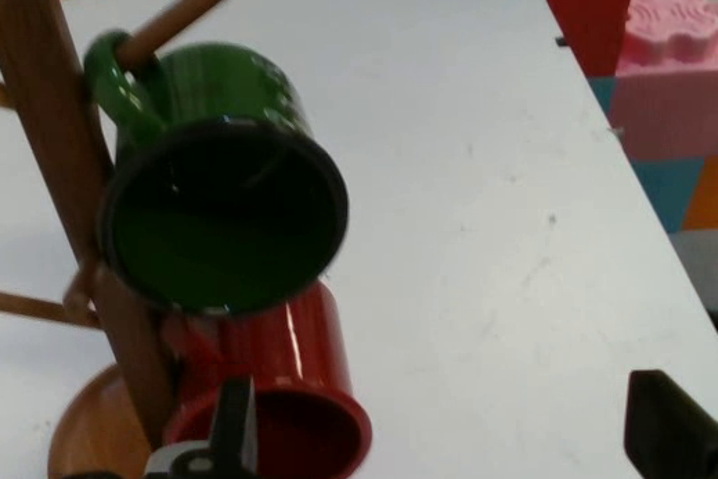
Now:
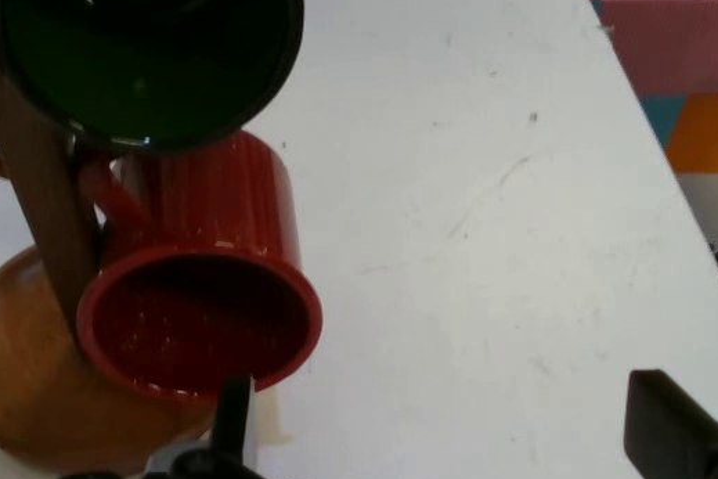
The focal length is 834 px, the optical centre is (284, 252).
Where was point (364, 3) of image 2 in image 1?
[391, 117]
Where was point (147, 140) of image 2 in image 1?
[226, 308]
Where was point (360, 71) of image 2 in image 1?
[390, 182]
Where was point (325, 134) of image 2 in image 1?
[362, 244]
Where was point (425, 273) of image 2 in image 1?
[460, 374]
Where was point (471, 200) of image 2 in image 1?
[498, 302]
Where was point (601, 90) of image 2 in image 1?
[612, 192]
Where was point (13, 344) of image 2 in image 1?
[100, 458]
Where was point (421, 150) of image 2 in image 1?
[450, 256]
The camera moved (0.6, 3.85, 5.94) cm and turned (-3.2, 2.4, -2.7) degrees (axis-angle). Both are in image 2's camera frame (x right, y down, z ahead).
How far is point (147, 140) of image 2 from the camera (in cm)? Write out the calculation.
In image 1: (226, 308)
Lens distortion: small
With the camera's turn undone = (226, 308) rotated by (3.2, -2.4, 2.7) degrees = (189, 258)
Parallax in y = 258 - 140 = 118 px
Pixels from centre = 258 - 252 = 6 px
Depth = (focal length * move down - pixels from centre * move ahead) / parallax = (834 * 3.85 - 6 * 5.94) / 118 = (3210.9 - 35.64) / 118 = 3175.26 / 118 = 26.9 cm
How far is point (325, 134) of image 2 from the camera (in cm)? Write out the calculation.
In image 1: (362, 244)
Lens distortion: small
With the camera's turn undone = (362, 244) rotated by (3.2, -2.4, 2.7) degrees = (328, 200)
Parallax in y = 200 - 134 = 66 px
Pixels from centre = 200 - 252 = -52 px
Depth = (focal length * move down - pixels from centre * move ahead) / parallax = (834 * 3.85 - (-52) * 5.94) / 66 = (3210.9 - (-308.88)) / 66 = 3519.78 / 66 = 53.3 cm
